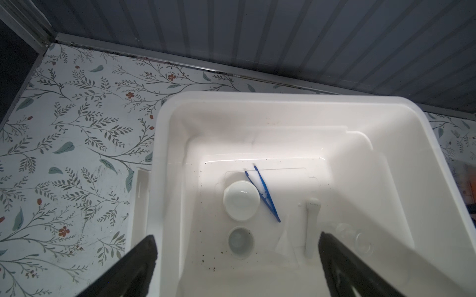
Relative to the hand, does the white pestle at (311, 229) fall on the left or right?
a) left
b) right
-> b
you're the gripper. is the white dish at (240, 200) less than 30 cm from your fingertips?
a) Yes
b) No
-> a
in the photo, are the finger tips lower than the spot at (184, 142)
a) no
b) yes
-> b
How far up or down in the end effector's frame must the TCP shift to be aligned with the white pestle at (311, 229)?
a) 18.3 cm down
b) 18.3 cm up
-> a
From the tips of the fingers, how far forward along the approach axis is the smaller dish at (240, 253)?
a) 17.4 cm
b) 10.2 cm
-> b
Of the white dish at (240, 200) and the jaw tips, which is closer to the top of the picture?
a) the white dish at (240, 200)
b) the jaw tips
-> a
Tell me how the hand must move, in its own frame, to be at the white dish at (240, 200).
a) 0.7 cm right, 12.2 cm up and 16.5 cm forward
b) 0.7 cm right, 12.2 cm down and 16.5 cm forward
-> b
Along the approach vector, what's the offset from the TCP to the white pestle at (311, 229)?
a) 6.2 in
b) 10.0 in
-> a
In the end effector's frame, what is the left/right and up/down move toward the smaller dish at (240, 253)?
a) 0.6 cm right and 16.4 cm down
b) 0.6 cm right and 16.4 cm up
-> a
